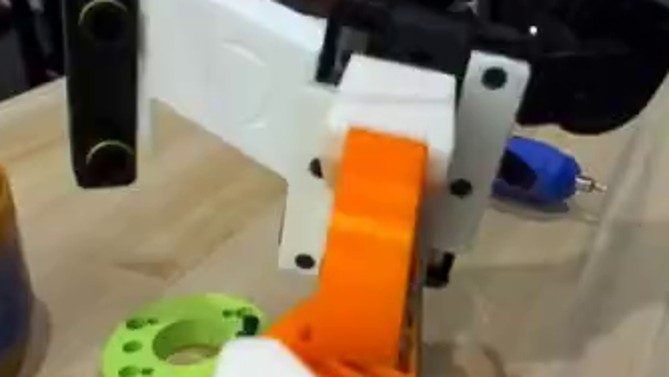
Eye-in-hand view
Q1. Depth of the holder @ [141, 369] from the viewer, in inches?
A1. roughly 14.5 in

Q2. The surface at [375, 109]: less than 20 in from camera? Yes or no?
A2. yes

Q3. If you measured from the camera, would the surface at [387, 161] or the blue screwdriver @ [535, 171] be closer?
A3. the surface at [387, 161]

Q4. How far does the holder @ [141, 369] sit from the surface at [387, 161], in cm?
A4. roughly 25.2 cm

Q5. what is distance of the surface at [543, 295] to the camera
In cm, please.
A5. roughly 44.7 cm

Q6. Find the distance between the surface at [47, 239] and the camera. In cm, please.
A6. roughly 51.0 cm

